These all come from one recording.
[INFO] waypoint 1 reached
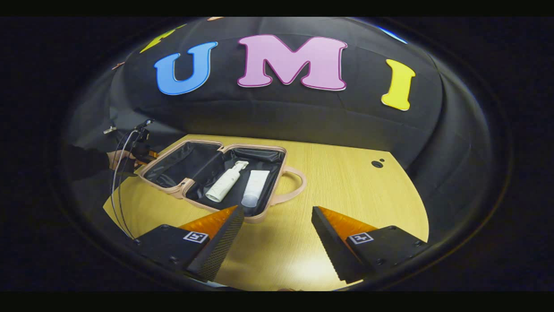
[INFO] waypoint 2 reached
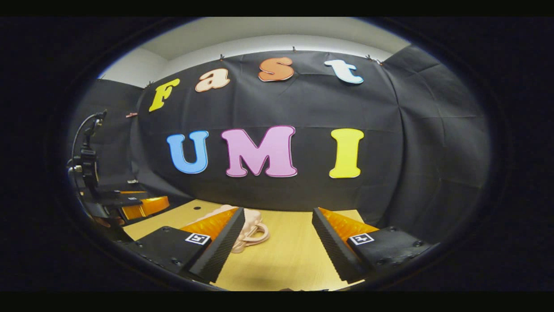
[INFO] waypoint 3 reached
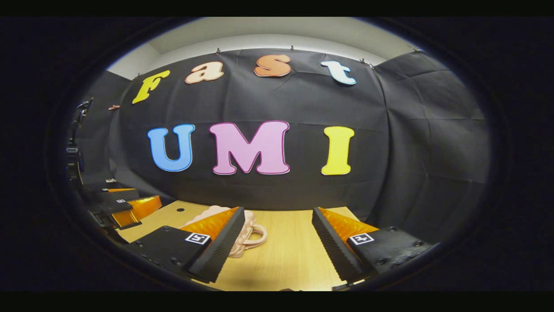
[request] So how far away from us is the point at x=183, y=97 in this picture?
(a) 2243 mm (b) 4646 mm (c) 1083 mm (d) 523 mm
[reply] (d) 523 mm
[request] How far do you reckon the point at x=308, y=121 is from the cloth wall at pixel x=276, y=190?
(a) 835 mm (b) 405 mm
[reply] (b) 405 mm
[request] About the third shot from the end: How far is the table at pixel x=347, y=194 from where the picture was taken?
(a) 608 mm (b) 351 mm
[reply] (b) 351 mm
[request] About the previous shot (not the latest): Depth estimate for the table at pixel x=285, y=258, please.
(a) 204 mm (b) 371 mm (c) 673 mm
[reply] (b) 371 mm
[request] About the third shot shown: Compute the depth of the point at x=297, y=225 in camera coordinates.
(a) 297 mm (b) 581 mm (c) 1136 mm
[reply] (b) 581 mm
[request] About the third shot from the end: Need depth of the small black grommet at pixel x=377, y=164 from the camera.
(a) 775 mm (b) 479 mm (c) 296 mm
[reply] (b) 479 mm
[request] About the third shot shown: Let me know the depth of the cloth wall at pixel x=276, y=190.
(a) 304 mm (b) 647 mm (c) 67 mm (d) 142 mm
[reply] (b) 647 mm
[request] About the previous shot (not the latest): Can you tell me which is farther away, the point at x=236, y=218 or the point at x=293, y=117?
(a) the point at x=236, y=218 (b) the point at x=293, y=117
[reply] (b) the point at x=293, y=117
